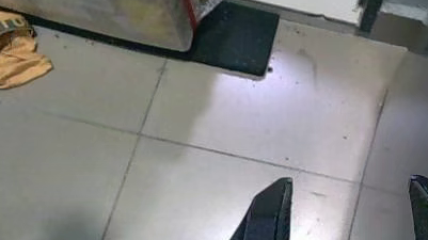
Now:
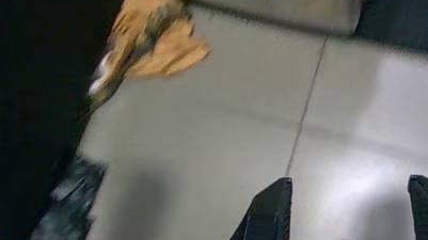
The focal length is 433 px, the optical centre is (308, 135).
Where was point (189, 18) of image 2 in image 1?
[33, 36]
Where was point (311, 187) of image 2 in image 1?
[148, 188]
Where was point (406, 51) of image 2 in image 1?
[236, 71]
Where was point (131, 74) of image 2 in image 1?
out of view
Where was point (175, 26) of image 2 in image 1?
[17, 41]
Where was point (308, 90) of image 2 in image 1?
[149, 102]
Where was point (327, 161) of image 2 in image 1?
[164, 165]
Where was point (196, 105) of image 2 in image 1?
[36, 116]
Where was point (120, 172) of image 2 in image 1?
out of view
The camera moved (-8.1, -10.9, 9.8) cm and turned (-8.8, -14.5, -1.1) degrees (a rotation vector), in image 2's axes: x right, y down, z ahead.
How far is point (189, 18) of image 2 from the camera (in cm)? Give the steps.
Match in image 1: (33, 36)
Lens distortion: small
Without the rotation = (33, 36) rotated by (8.8, 14.5, 1.1) degrees = (162, -25)
Disparity in y = -25 - 18 = -43 px
Pixels from centre = -25 - 135 = -160 px
Depth = (focal length * move down - pixels from centre * move ahead) / disparity = (433 * (-10.9) - (-160) * 9.8) / (-43) = (-4719.7 - (-1568)) / (-43) = -3151.7 / (-43) = 73.3 cm
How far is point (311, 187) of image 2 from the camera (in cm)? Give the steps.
Match in image 1: (148, 188)
Lens distortion: small
Without the rotation = (148, 188) rotated by (8.8, 14.5, 1.1) degrees = (265, 118)
Disparity in y = 118 - 187 = -69 px
Pixels from centre = 118 - 135 = -17 px
Depth = (focal length * move down - pixels from centre * move ahead) / disparity = (433 * (-10.9) - (-17) * 9.8) / (-69) = (-4719.7 - (-166.6)) / (-69) = -4553.1 / (-69) = 66.0 cm
